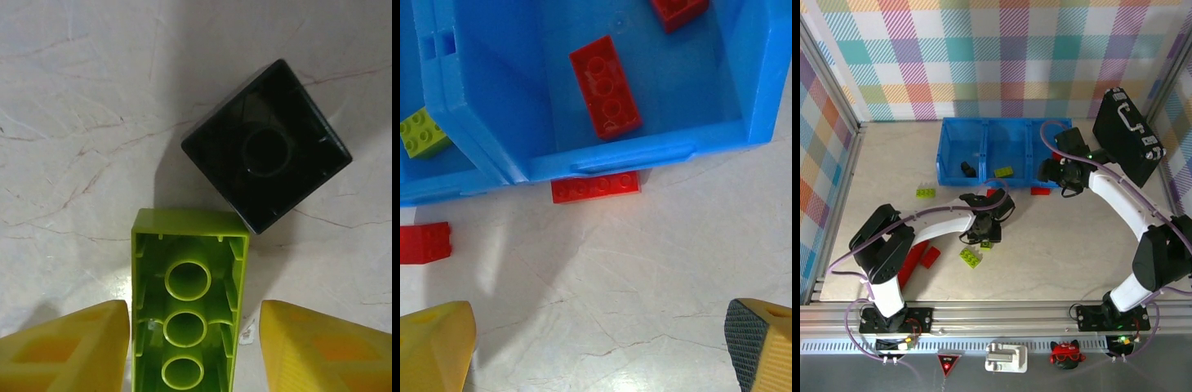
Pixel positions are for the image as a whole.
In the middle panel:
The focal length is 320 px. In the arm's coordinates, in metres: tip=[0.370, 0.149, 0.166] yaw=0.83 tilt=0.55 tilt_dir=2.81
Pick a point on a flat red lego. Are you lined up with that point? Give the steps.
Flat red lego: at (595, 186)
Spot straight below the gripper: (647, 250)
Offset right in the image ≈ -0.033 m
Offset up in the image ≈ 0.047 m
Image right, in the arm's axes = (cos(yaw), sin(yaw)) = (cos(0.83), sin(0.83)) = (0.675, 0.738)
Image up, in the arm's axes = (-sin(yaw), cos(yaw)) = (-0.738, 0.675)
Move = offset right × image right + offset up × image up = -0.033 × (0.675, 0.738) + 0.047 × (-0.738, 0.675) = (-0.057, 0.007) m
Goal = tip + move = (0.370, 0.149) + (-0.057, 0.007) = (0.313, 0.156) m
Distance to move = √((-0.057)² + 0.007²) = 0.057 m
Lined up (within 0.02 m)? 0.057 ≥ 0.02, so no
